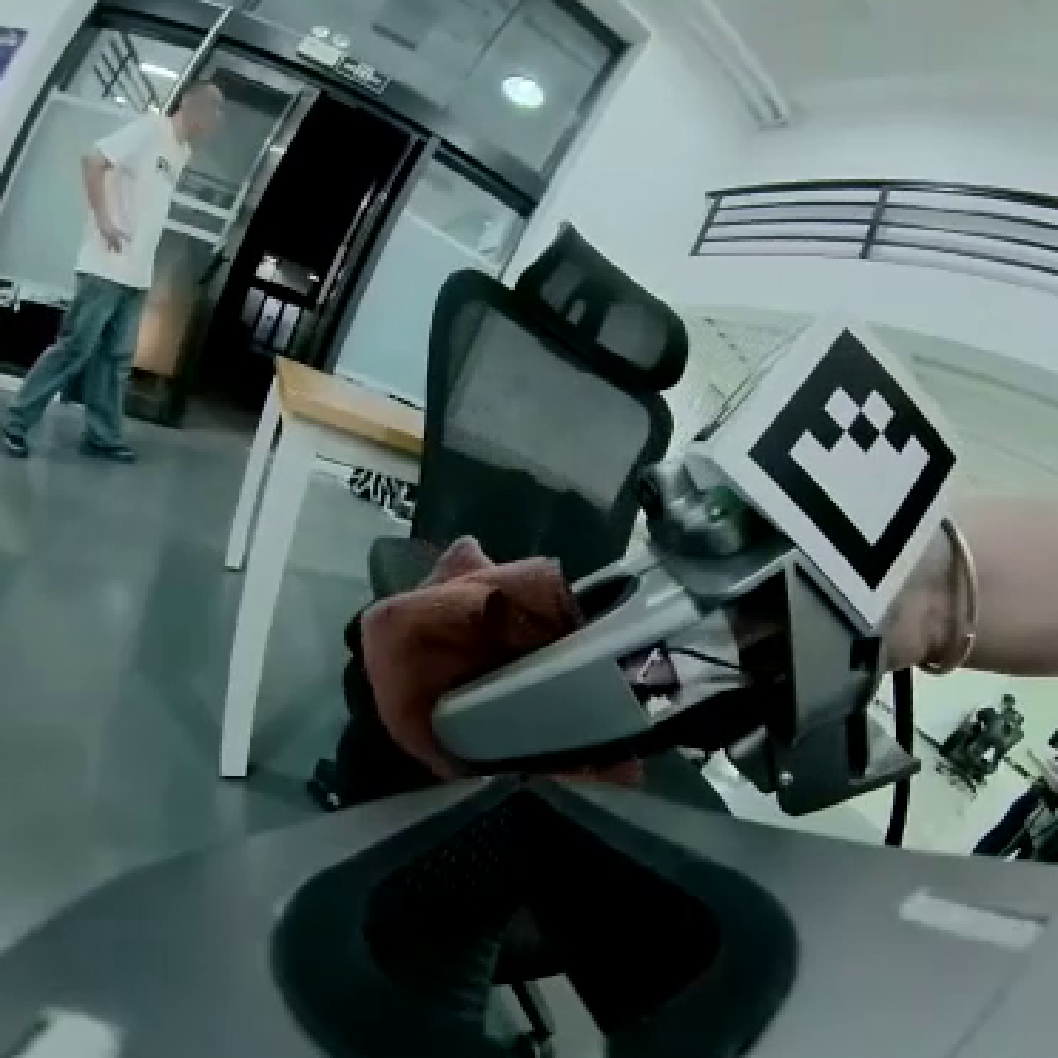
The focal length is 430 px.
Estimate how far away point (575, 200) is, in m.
2.521
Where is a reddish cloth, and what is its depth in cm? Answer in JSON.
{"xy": [476, 615], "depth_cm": 14.0}
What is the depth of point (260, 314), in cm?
261.8
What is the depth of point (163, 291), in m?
1.873
